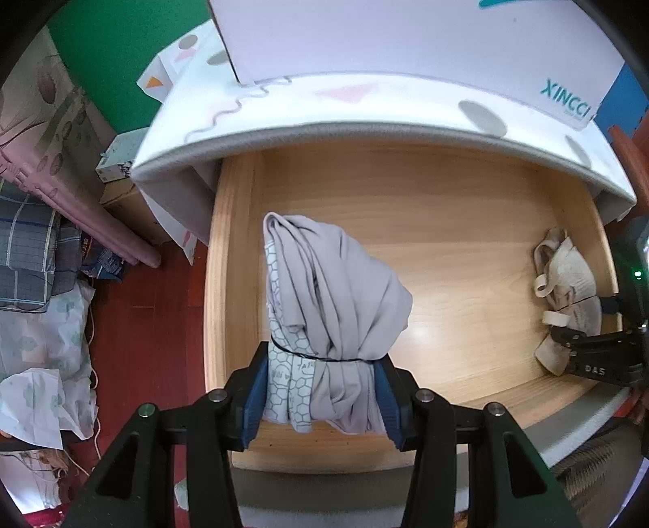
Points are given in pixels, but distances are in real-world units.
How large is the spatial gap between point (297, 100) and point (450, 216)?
19.6 cm

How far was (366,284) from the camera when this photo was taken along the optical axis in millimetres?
100

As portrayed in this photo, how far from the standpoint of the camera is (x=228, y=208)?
165mm

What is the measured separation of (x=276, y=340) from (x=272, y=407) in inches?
1.15

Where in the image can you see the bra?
(567, 293)

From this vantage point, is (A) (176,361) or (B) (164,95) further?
(A) (176,361)

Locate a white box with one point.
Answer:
(405, 45)

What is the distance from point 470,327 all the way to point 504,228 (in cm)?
12.5

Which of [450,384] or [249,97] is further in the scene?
[450,384]

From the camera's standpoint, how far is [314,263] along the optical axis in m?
0.10

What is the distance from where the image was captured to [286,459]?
126mm

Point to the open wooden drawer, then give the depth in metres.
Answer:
[446, 227], 0.226 metres

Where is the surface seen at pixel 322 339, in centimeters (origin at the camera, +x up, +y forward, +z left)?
(-2.3, 9.5, -0.1)

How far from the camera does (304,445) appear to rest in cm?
14.5

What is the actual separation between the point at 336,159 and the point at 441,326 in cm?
20.2

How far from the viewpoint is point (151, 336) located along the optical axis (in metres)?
0.54

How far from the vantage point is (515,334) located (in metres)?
0.19

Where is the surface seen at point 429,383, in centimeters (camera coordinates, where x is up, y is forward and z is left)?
(-9.1, 19.1, -9.6)

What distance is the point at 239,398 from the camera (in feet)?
0.24
